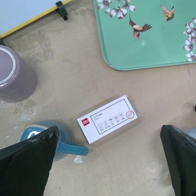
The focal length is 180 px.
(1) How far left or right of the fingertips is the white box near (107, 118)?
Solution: 0.022 m left
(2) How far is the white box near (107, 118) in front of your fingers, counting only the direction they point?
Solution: 0.127 m
